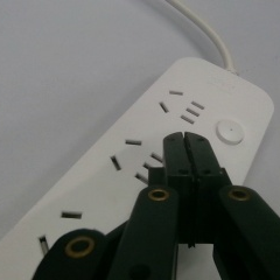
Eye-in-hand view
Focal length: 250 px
<question>Report the depth value at the round switch button seen at (230, 129).
[A] 6 cm
[B] 27 cm
[C] 3 cm
[D] 13 cm</question>
<answer>[D] 13 cm</answer>
<question>Say the depth of the power strip seen at (214, 97).
[A] 25 cm
[B] 45 cm
[C] 14 cm</question>
<answer>[C] 14 cm</answer>
